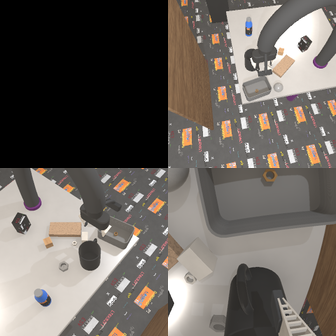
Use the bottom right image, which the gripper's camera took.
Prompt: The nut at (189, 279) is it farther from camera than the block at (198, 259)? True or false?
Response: true

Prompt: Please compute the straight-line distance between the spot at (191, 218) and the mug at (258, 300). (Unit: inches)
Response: 5.6

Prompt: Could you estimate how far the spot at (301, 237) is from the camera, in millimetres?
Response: 212

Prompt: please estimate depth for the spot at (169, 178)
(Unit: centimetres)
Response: 12.2

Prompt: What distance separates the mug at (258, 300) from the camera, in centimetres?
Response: 16.5

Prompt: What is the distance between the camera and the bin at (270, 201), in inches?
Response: 7.2

